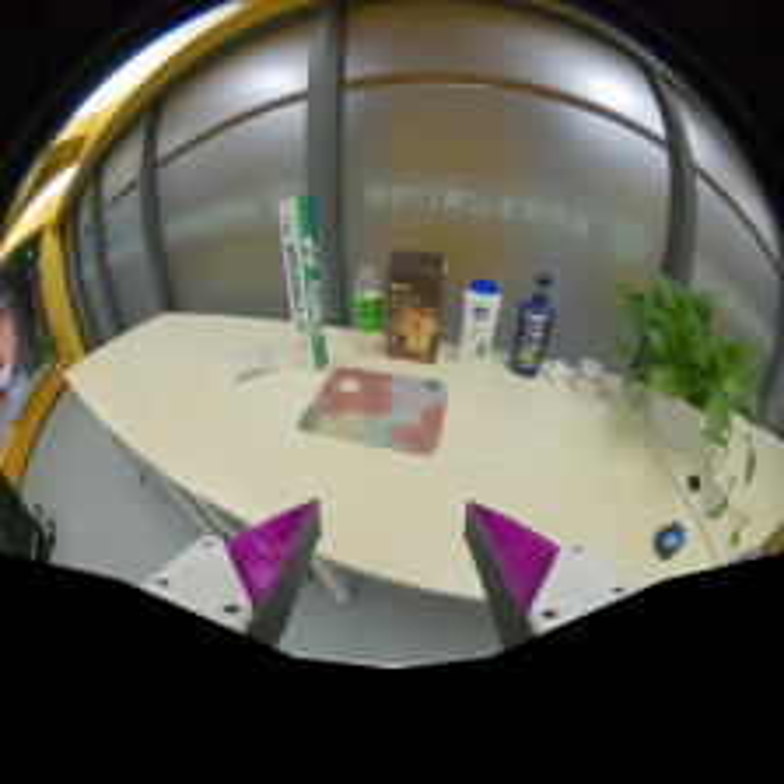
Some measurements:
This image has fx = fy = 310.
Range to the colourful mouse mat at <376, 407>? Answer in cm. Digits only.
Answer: 58.6
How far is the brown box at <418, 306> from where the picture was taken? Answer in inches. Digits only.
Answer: 24.7
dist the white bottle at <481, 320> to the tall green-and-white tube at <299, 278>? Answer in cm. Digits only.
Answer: 38.2
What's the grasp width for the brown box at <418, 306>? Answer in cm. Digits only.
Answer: 12.0
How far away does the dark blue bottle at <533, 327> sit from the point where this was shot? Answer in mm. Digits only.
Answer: 592
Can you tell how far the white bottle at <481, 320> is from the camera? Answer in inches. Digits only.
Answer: 24.4
